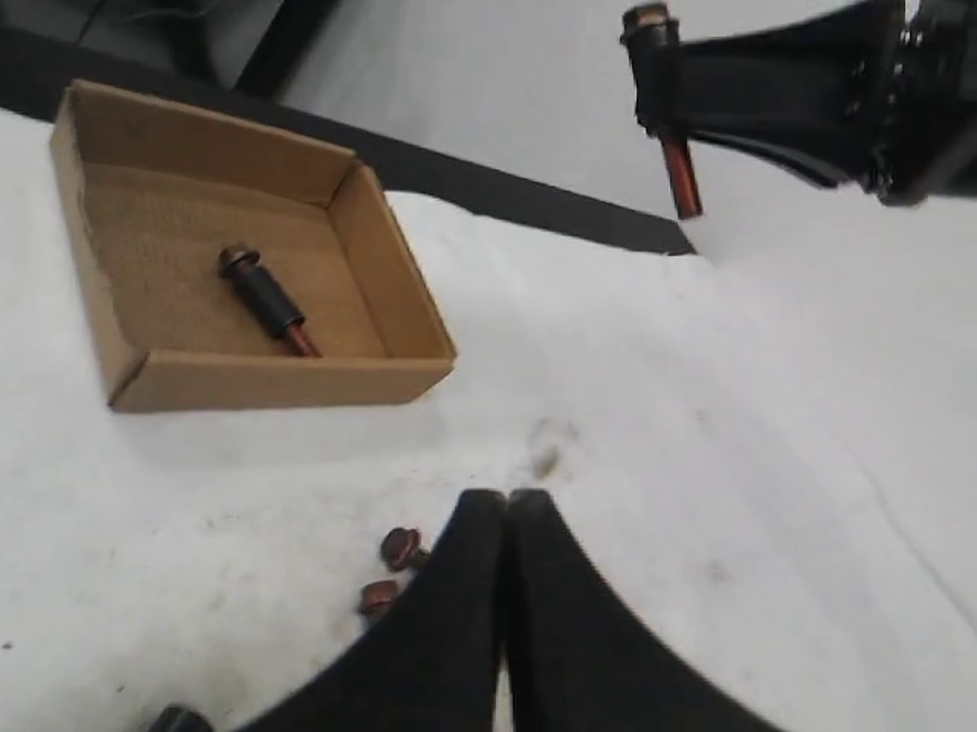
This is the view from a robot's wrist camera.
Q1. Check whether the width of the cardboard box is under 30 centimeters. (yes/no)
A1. Yes

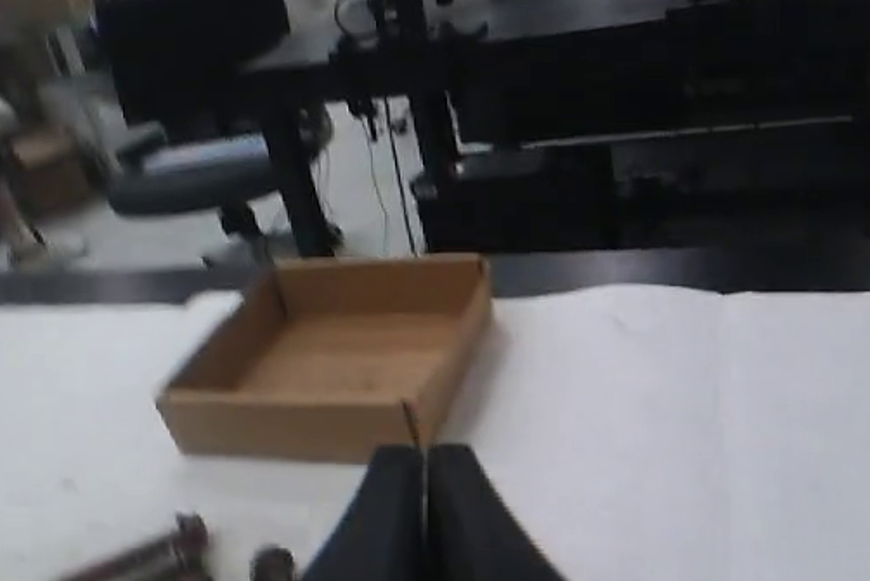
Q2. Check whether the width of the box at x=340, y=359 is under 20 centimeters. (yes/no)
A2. Yes

